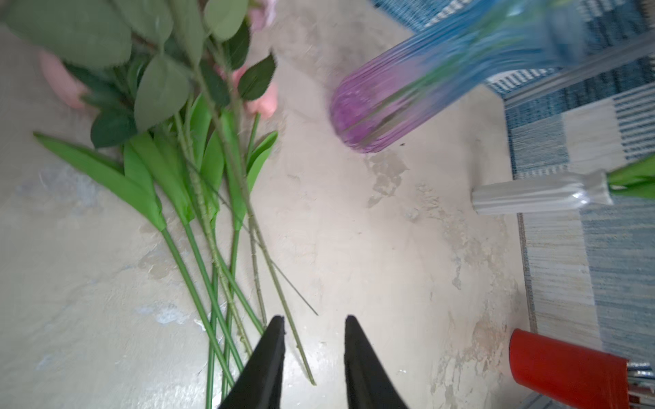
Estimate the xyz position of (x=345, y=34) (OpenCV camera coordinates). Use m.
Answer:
(0.045, -0.242, 0.361)

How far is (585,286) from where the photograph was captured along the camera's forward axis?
1.784 ft

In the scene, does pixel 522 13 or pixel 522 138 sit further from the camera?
pixel 522 138

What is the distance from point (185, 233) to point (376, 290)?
0.251 meters

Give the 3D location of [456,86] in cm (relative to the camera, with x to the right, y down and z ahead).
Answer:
(13.5, -10.1, 22.1)

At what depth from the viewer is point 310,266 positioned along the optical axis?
10.87 inches

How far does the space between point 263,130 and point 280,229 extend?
0.110 metres

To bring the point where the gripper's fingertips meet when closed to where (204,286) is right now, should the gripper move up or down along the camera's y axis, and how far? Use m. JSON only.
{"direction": "down", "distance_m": 0.027}

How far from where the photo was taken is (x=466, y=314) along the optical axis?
0.432 m

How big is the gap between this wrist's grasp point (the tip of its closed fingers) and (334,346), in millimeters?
219

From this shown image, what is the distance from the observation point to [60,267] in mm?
170

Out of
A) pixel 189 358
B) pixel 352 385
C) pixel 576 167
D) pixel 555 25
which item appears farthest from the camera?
pixel 576 167

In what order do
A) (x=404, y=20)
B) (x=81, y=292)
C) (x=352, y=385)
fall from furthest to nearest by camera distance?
(x=404, y=20) > (x=81, y=292) > (x=352, y=385)

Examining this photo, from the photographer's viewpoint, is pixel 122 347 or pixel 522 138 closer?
pixel 122 347

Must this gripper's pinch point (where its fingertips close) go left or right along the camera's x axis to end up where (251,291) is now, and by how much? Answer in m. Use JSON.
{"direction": "left", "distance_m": 0.068}

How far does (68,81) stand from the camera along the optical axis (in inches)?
6.41

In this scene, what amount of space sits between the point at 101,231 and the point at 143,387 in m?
0.122

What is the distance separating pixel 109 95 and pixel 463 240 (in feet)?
1.819

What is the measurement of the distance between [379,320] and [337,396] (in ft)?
0.324

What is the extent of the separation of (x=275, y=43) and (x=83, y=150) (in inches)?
9.02

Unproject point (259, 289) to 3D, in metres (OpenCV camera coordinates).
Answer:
(-0.059, 0.088, 0.235)

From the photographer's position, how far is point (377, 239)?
338 mm

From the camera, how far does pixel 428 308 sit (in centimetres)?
37.8

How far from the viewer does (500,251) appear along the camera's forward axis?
53.6cm

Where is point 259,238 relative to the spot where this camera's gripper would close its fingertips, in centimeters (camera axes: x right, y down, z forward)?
(-6.1, -1.1, 14.7)

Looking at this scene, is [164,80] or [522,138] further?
[522,138]

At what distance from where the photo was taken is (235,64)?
8.28 inches
